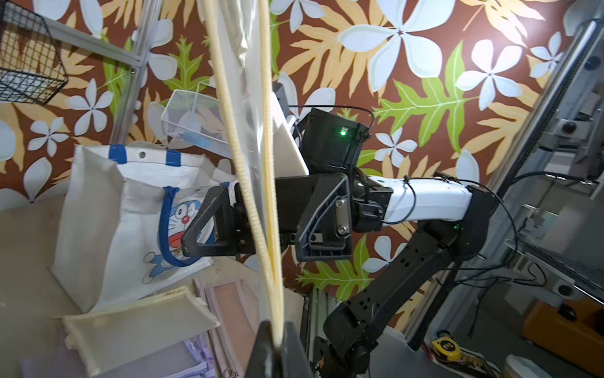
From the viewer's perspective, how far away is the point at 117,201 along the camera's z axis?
0.41m

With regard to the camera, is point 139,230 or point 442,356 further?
point 442,356

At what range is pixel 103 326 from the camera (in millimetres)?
392

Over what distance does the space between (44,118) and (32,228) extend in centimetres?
23.4

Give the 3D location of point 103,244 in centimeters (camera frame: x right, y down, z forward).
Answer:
(-34.0, 8.9, 43.5)

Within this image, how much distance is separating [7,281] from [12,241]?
11.5 cm

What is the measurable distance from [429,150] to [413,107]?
0.11 m

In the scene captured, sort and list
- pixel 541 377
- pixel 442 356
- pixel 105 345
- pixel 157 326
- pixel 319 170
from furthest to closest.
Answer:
pixel 442 356
pixel 541 377
pixel 157 326
pixel 105 345
pixel 319 170

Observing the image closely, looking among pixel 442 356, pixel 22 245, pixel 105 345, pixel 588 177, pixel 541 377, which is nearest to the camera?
pixel 105 345

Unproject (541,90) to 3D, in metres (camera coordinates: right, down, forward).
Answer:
(0.556, -0.217, 0.691)

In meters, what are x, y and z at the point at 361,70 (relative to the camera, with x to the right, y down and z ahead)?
(0.150, -0.286, 0.714)

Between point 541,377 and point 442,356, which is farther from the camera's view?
point 442,356

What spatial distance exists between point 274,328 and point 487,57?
82.1 cm

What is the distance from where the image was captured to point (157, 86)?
2.560 feet

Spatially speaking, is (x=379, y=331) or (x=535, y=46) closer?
(x=379, y=331)

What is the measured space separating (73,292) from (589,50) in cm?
113.9

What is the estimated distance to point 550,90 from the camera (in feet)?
2.22

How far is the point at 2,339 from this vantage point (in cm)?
33.8

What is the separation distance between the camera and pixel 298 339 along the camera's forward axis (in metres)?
0.09

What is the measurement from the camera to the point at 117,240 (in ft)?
1.35

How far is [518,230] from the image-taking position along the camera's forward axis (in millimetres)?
750

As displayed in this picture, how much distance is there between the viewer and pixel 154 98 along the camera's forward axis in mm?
787

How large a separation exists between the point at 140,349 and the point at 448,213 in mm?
512
